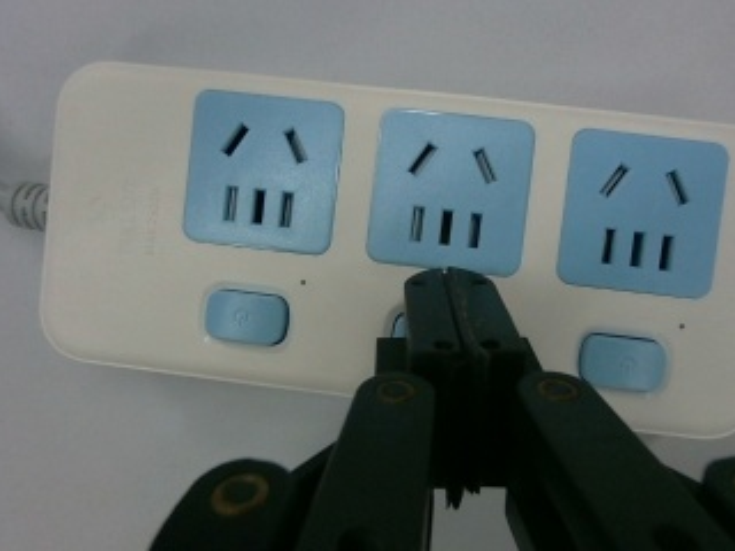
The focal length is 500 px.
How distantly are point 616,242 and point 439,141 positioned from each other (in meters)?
0.045

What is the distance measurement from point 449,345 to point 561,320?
43 mm

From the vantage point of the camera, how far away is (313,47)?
0.469 ft

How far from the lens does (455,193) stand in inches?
4.28

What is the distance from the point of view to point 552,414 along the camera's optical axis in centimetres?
6.4

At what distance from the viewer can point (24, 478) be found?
0.154 m

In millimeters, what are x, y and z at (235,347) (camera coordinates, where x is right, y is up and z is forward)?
(-30, -16, 115)

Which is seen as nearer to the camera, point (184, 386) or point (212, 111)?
point (212, 111)

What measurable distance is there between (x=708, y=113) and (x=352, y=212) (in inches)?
4.16

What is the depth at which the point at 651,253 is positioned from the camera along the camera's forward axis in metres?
0.104

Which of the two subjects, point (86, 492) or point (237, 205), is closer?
point (237, 205)

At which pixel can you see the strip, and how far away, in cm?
[125, 311], 11.8 cm

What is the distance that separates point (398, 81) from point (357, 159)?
4.3 cm

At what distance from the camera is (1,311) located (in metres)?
0.154

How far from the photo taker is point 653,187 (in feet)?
0.341

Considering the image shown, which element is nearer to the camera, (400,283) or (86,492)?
(400,283)

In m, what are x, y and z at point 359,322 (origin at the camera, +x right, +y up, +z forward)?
(-0.002, -0.011, 0.112)

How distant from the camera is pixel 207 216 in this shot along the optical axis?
0.378ft
